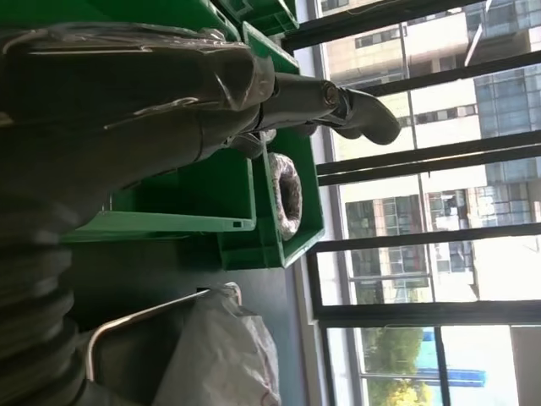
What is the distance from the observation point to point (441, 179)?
218.1 cm

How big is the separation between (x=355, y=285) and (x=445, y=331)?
0.623 meters

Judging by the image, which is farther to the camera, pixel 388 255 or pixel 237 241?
pixel 388 255

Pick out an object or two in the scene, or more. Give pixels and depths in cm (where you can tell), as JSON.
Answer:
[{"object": "basket", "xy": [193, 194], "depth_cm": 53.6}, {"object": "package", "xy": [219, 355]}]

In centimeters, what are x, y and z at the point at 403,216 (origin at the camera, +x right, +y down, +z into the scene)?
(85.6, 9.0, 229.3)

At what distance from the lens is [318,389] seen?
2432mm

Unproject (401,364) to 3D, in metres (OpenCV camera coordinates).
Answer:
(0.873, 1.082, 2.367)

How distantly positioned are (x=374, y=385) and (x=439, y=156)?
160.2cm

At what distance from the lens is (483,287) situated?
2.036 metres

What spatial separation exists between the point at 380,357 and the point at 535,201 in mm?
1386

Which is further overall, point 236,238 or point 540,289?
point 540,289

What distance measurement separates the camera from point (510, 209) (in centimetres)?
197.0

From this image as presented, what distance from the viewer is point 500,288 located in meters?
1.988

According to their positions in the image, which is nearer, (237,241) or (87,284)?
(87,284)

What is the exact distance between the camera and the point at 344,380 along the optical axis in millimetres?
2557

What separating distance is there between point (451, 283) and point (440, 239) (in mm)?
271

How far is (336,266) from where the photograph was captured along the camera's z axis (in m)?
2.516

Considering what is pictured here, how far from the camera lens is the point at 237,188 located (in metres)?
0.520
